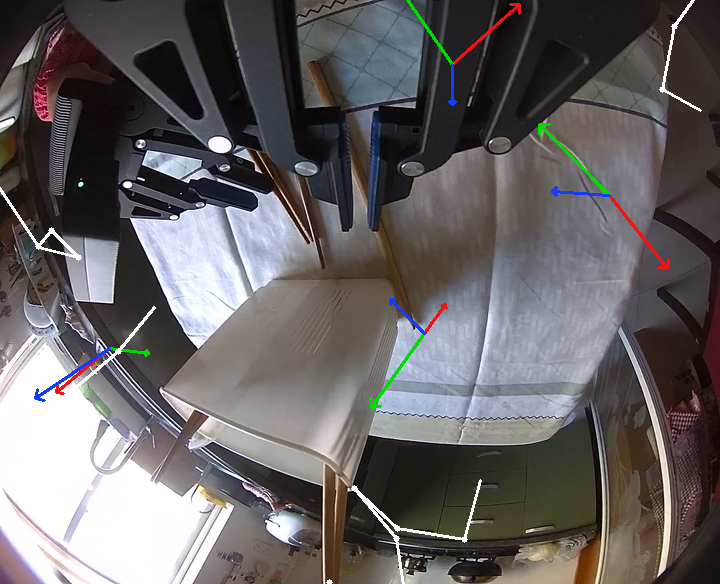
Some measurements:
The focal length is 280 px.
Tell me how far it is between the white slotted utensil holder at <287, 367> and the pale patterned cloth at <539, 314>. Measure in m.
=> roughly 0.204 metres
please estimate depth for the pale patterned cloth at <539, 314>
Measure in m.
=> roughly 0.204 metres
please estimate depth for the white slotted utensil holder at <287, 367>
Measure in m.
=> roughly 0.154 metres
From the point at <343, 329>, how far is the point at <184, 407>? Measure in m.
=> roughly 0.144 metres
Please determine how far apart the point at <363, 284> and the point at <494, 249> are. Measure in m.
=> roughly 0.107 metres
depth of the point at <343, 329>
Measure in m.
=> roughly 0.177 metres
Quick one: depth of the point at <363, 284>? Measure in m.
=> roughly 0.227 metres
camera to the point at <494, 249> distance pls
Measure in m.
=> roughly 0.189 metres
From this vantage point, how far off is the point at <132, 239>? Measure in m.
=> roughly 0.683 metres
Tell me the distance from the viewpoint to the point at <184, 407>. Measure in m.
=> roughly 0.170 metres
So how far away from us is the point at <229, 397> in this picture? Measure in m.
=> roughly 0.137 metres
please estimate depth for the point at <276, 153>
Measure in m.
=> roughly 0.071 metres
